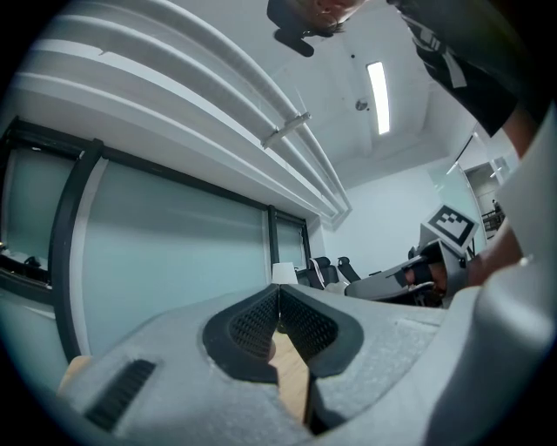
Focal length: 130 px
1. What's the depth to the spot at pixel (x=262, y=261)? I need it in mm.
1380
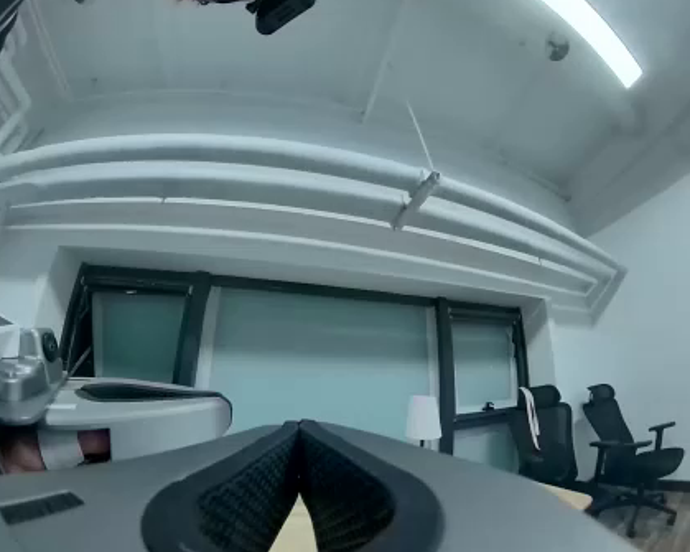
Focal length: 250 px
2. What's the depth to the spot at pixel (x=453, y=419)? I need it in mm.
1537
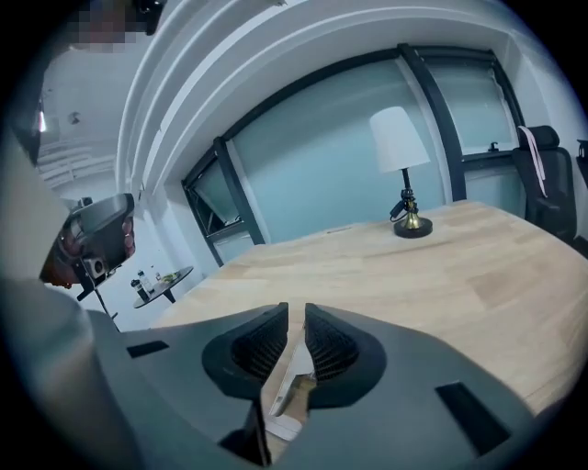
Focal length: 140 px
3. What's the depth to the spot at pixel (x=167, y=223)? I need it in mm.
1401
